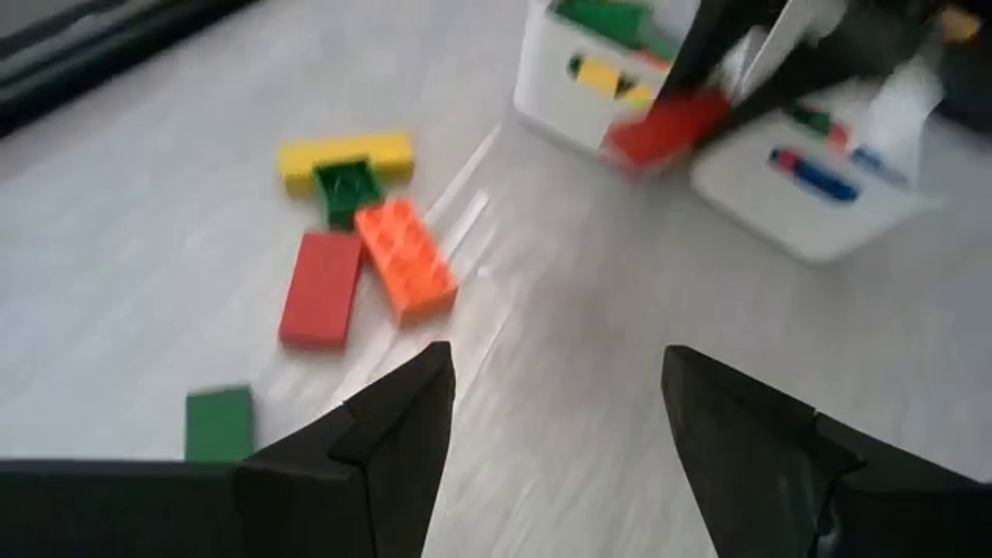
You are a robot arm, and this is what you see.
how long is the orange block located at [422, 285] actually, not in the image
Give it in centimeters. A rough figure will do.
Answer: 6
Do you know how wide the orange block located at [422, 285] is in centimeters? A rough figure will do.
Answer: 3
How wide is the red block located at [329, 261] from the gripper's point of view in centimeters? A rough figure will do.
Answer: 3
Distance, the small green block located at [349, 188] to the red block located at [329, 261] in centimeters? A rough figure will do.
Answer: 5
